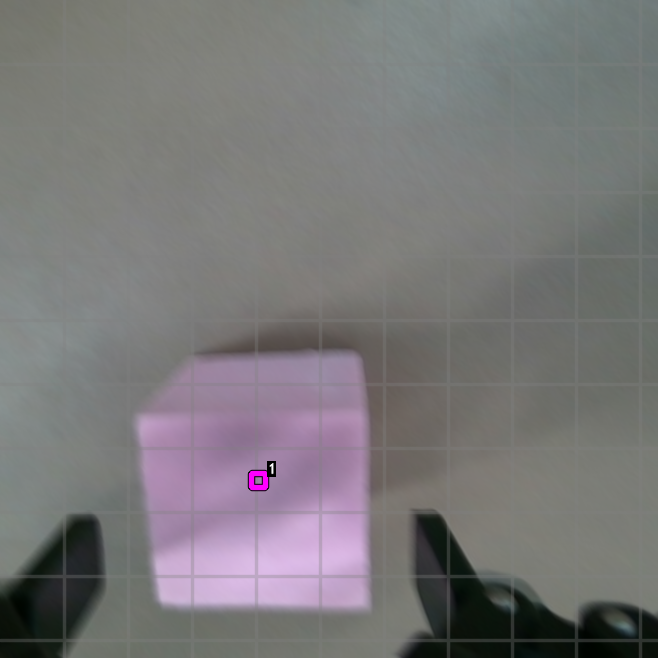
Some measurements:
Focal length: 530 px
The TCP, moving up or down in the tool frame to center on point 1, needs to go 2.5 cm up.
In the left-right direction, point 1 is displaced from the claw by 0.2 cm right.
